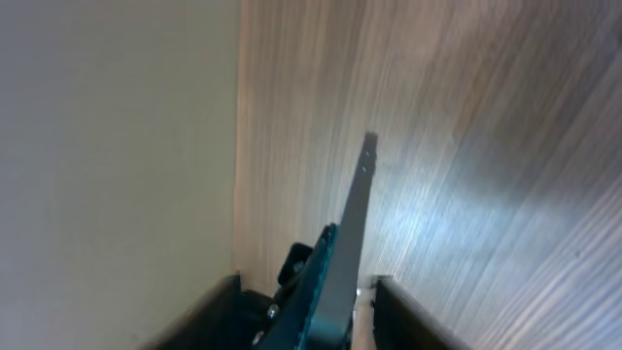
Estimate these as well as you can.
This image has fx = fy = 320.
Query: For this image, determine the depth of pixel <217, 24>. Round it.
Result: 49 centimetres
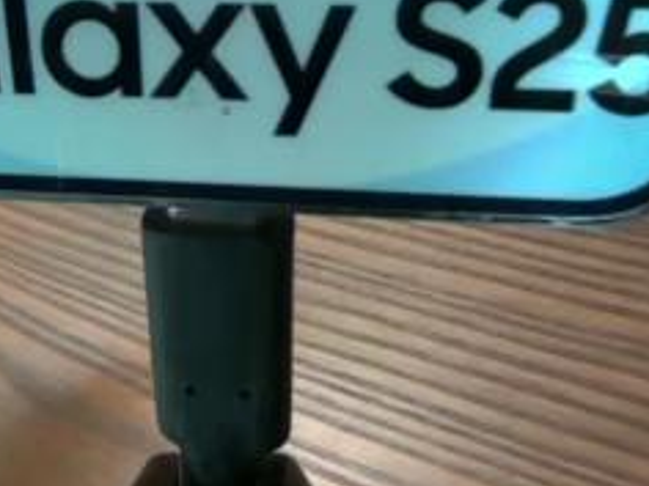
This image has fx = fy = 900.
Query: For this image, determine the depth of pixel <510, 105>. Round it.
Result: 6 centimetres
